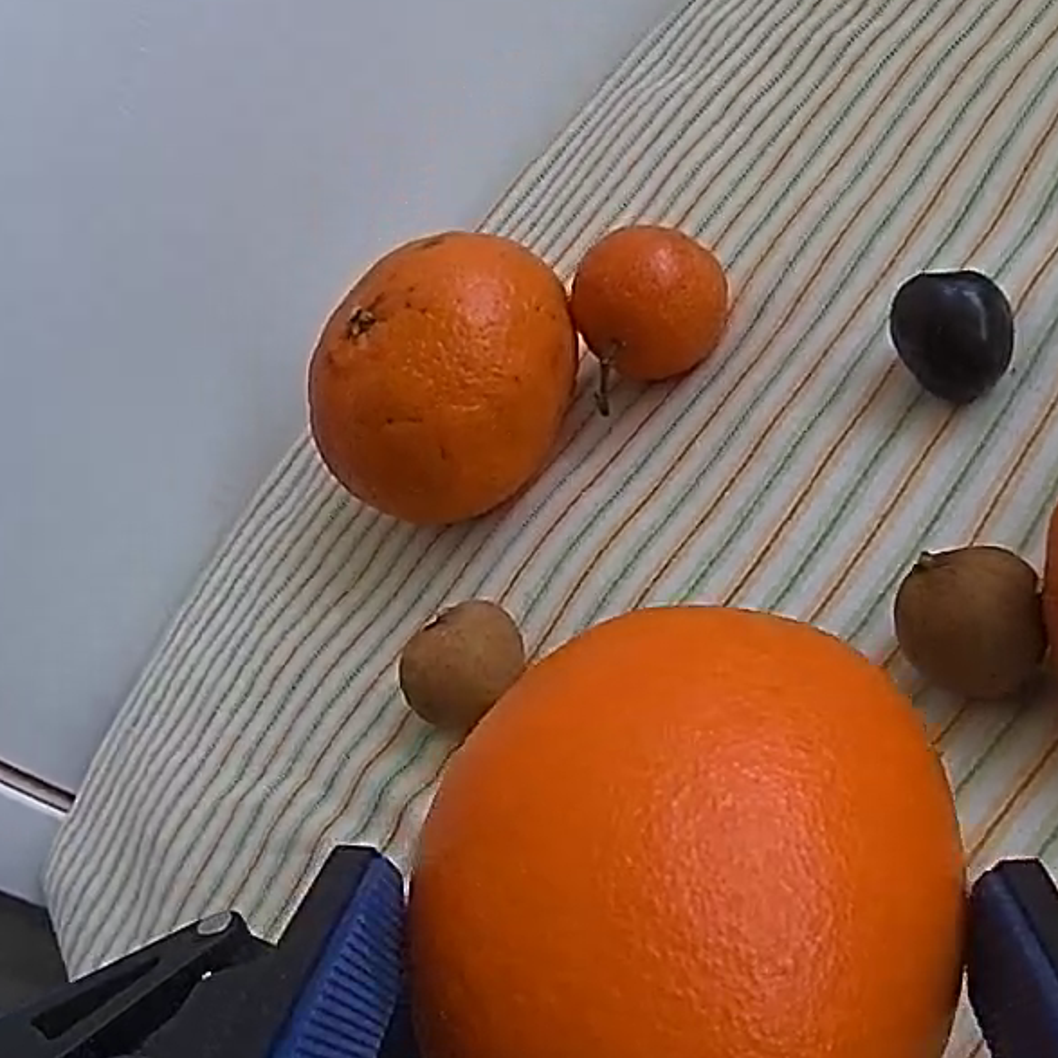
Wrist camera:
[request] Would the small mandarin at <649, 303> turn out narrow enough for fingers spreading to 0.02 m?
[reply] no
[request] Tell me whether the small mandarin at <649, 303> is left or right of the big rough-skinned orange at <442, 375> in the image.
[reply] right
